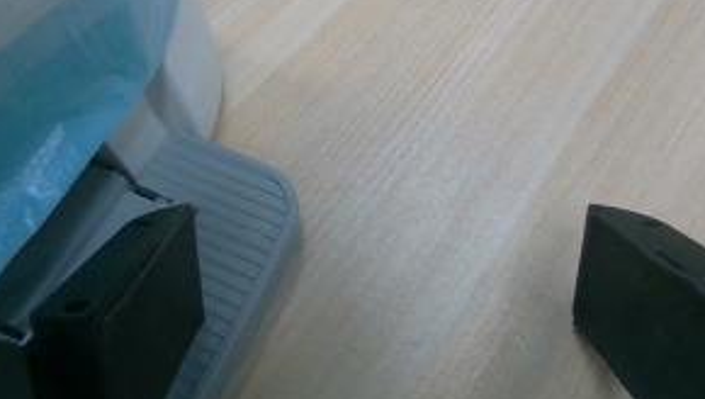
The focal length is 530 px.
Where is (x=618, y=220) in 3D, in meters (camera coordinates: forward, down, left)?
(0.084, 0.003, -0.042)

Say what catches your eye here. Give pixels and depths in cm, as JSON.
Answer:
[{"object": "pedal", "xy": [229, 237], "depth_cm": 11.7}]

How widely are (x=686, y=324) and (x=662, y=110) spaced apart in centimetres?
8.3

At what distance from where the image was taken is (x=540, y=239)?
119 millimetres

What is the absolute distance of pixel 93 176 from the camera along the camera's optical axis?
11.1cm

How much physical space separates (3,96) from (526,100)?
0.381 ft

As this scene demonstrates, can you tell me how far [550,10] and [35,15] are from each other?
0.446ft

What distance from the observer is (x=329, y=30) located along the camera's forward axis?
16.4 centimetres

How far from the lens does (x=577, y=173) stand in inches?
4.97

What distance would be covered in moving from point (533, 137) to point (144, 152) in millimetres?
94

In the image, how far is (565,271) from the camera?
4.51 inches

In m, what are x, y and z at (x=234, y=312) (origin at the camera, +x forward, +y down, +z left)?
(0.111, 0.024, 0.025)

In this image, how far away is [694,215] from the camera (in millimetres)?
117

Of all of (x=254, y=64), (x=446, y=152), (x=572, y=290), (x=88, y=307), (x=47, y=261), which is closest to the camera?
(x=88, y=307)

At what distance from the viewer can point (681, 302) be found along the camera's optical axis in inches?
2.68

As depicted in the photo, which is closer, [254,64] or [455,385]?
[455,385]

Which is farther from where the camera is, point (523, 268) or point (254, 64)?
point (254, 64)

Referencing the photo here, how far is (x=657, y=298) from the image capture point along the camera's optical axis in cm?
7.2
